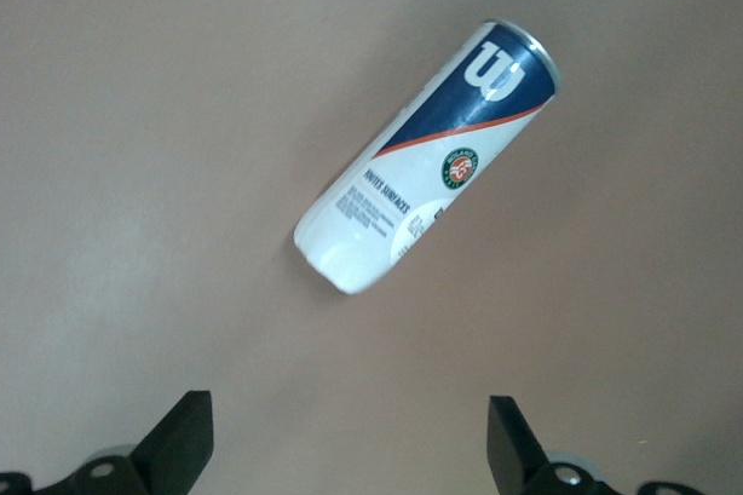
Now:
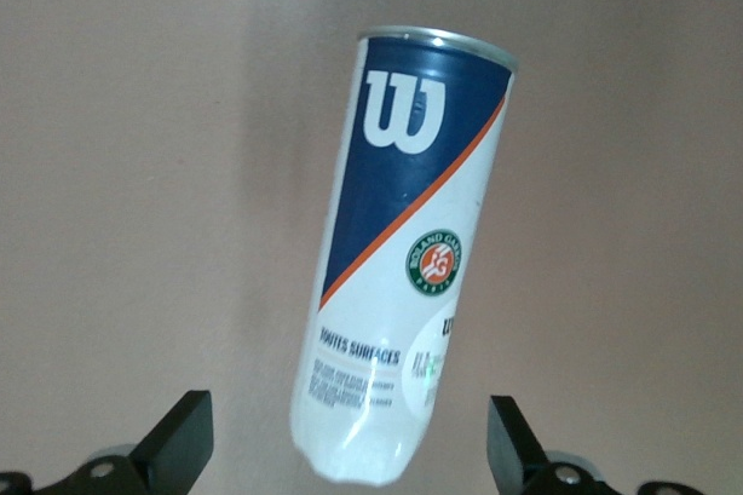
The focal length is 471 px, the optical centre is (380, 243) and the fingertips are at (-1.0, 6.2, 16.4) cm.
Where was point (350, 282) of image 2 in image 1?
[405, 150]
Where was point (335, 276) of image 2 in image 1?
[398, 142]
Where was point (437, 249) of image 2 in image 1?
[465, 161]
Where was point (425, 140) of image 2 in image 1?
[497, 96]
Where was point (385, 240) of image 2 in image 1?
[442, 137]
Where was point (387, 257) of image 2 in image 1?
[437, 147]
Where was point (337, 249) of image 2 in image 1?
[408, 127]
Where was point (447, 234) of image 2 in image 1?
[475, 156]
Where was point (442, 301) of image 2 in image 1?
[447, 194]
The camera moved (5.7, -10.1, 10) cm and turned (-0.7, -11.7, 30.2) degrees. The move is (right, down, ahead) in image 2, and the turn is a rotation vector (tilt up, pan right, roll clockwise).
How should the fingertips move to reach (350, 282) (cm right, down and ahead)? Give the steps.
Match in image 1: (405, 150)
Lens distortion: small
With the camera's turn undone = (405, 150) rotated by (0.7, 11.7, -30.2) degrees = (446, 117)
Shift in y = 117 - 282 = -165 px
Pixels from centre = 117 - 243 = -126 px
Depth = (focal length * move down - pixels from centre * move ahead) / shift = (471 * (-10.1) - (-126) * 10) / (-165) = (-4757.1 - (-1260)) / (-165) = -3497.1 / (-165) = 21.2 cm
Right of the camera = (x - centre x) * depth / focal length = (350 - 380) * 21.2 / 471 = -1.4 cm
Down from the camera = (y - centre y) * depth / focal length = (282 - 243) * 21.2 / 471 = 1.8 cm
Offset = (right, down, depth) - fingertips = (-1.4, 1.8, 21.2) - (-1.0, 6.2, 16.4) = (-0.4, -4.4, 4.8) cm
If I closed now, would that point be between the fingertips? no
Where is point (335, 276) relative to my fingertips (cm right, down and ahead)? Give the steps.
Match in image 1: (398, 142)
Lens distortion: small
With the camera's turn undone = (398, 142) rotated by (0.7, 11.7, -30.2) degrees = (435, 114)
Shift in y = 114 - 276 = -162 px
Pixels from centre = 114 - 243 = -129 px
Depth = (focal length * move down - pixels from centre * move ahead) / shift = (471 * (-10.1) - (-129) * 10) / (-162) = (-4757.1 - (-1290)) / (-162) = -3467.1 / (-162) = 21.4 cm
Right of the camera = (x - centre x) * depth / focal length = (335 - 380) * 21.4 / 471 = -2.0 cm
Down from the camera = (y - centre y) * depth / focal length = (276 - 243) * 21.4 / 471 = 1.5 cm
Offset = (right, down, depth) - fingertips = (-2.0, 1.5, 21.4) - (-1.0, 6.2, 16.4) = (-1.0, -4.7, 5.0) cm
If I closed now, would that point be between the fingertips? no
